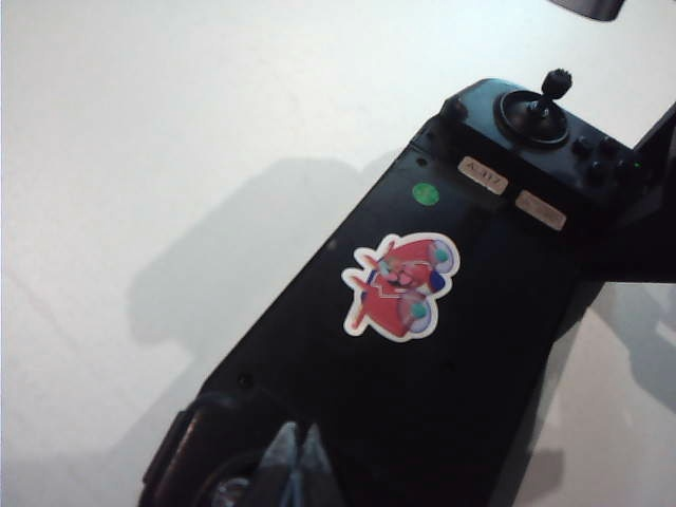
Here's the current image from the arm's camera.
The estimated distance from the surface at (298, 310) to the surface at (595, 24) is 29 cm.
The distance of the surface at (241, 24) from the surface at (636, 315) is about 22 cm.
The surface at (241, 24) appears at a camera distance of 23 cm.
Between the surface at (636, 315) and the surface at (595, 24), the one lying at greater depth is the surface at (595, 24).
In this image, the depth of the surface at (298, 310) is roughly 14 cm.
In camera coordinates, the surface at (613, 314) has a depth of 21 cm.
